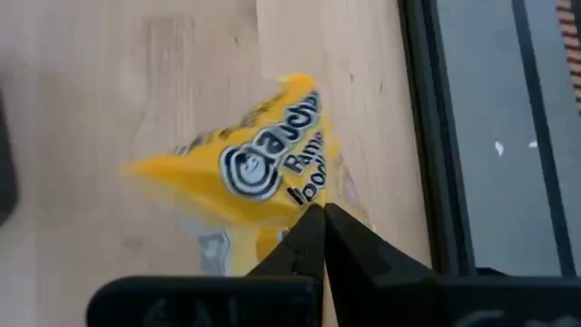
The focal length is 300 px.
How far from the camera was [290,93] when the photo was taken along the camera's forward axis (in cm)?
15.0

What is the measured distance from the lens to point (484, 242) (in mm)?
1143

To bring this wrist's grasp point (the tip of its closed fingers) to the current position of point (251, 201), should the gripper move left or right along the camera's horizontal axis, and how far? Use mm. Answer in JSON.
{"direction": "left", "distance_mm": 24}

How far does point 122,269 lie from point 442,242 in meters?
0.21

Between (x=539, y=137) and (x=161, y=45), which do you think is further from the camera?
(x=539, y=137)

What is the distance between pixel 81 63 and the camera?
18.6 centimetres

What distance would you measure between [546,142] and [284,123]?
1578 mm

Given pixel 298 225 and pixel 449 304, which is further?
pixel 298 225

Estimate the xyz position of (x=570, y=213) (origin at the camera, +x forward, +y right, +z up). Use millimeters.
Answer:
(1224, 1178, -198)

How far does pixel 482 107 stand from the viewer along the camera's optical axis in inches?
48.08

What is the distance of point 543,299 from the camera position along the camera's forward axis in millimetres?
34

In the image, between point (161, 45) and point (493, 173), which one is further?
point (493, 173)

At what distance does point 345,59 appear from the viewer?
21.5 centimetres

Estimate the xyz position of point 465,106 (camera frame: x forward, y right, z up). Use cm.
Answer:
(120.8, 72.3, 24.6)

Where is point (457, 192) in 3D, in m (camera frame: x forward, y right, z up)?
(0.202, 0.116, -0.018)

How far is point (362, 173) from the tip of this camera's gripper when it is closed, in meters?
0.10

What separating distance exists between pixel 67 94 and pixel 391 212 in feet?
0.74

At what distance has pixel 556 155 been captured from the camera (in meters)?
1.25

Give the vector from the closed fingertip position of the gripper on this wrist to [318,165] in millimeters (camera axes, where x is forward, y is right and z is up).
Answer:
(13, 1, 19)

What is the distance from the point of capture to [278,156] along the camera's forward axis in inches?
4.41

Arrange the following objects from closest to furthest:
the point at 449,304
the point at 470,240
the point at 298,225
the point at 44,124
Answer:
the point at 449,304 → the point at 298,225 → the point at 44,124 → the point at 470,240

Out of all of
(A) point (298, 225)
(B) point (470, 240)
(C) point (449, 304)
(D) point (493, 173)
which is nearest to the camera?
(C) point (449, 304)

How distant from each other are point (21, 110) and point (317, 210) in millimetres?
196

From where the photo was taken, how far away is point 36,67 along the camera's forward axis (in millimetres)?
181

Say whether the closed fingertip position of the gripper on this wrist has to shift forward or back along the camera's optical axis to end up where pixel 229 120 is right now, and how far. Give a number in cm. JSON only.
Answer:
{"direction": "forward", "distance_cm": 8.7}

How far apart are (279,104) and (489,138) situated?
4.445 ft
